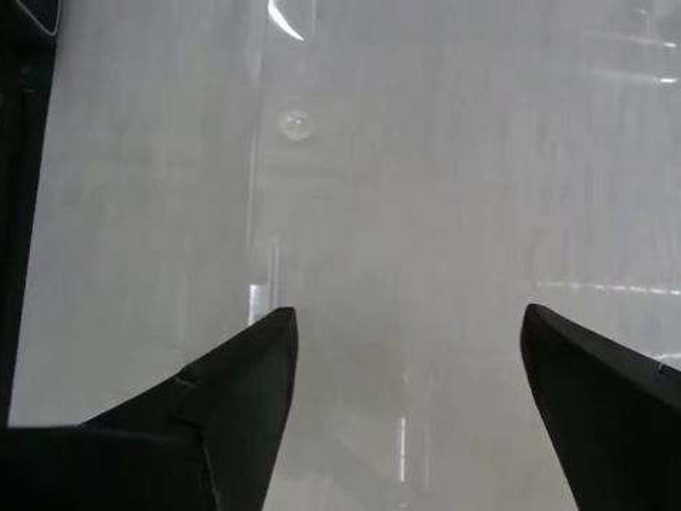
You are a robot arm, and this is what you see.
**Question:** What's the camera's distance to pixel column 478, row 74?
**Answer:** Depth: 25.4 centimeters.

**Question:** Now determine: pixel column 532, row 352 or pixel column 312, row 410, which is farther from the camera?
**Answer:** Pixel column 312, row 410, I'd say.

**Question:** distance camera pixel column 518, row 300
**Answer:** 23.4 centimeters from the camera.

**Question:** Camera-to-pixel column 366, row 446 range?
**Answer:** 21.3 centimeters from the camera.

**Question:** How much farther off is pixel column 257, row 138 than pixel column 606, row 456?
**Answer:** By about 16.0 centimeters.

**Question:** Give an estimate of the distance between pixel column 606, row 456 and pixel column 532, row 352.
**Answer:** 2.8 centimeters or so.

